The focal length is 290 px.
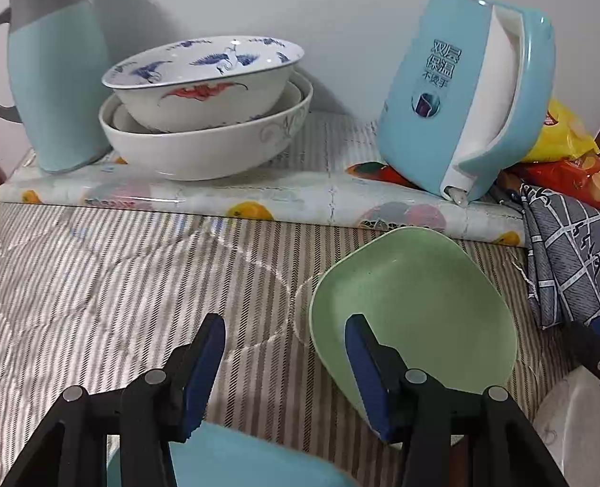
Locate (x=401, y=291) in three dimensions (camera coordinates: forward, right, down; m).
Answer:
(0.212, 0.078, 0.036)

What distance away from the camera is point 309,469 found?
114mm

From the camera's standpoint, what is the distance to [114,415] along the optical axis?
57mm

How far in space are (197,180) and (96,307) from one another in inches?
5.13

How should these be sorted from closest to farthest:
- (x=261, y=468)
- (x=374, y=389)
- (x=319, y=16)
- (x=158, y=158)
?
1. (x=374, y=389)
2. (x=261, y=468)
3. (x=158, y=158)
4. (x=319, y=16)

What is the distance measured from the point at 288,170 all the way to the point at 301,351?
6.19 inches

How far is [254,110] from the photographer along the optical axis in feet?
0.652

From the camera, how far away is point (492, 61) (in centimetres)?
15.0

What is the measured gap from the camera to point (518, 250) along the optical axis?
249 millimetres

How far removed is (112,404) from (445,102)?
0.275m

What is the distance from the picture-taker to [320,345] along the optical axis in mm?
158

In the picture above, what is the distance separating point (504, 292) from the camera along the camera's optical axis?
22.0 cm

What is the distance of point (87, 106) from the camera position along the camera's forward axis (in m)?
0.215

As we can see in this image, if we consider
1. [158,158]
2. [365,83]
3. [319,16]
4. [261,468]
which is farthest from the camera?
[365,83]

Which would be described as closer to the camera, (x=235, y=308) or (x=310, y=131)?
(x=235, y=308)

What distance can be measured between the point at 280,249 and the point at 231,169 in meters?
0.071

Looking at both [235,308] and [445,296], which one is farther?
[445,296]

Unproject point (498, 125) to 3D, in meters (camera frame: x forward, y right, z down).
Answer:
(0.171, 0.153, -0.089)

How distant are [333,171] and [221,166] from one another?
4.63 inches

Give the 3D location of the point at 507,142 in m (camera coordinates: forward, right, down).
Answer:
(0.150, 0.139, -0.067)

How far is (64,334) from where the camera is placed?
0.159m

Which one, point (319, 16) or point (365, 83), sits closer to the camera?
point (319, 16)

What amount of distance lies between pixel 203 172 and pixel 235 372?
0.464ft
